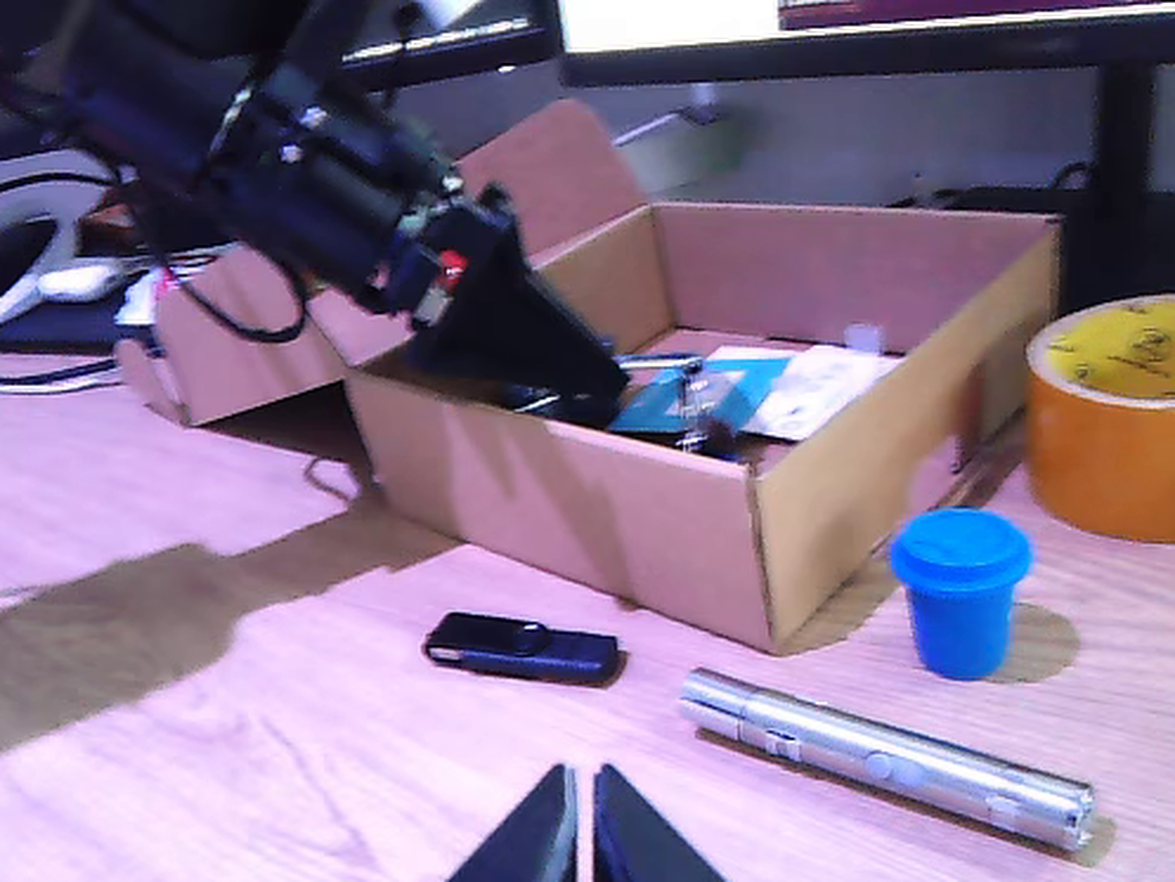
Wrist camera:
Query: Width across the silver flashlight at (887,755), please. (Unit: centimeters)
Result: ~1.8 centimeters
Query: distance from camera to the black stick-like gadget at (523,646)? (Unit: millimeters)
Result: ~360 millimeters
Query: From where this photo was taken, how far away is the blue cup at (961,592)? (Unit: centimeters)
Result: ~29.4 centimeters
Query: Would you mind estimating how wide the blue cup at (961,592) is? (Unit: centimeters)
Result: ~3.2 centimeters
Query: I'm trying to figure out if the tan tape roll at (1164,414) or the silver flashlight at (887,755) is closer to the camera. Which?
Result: the silver flashlight
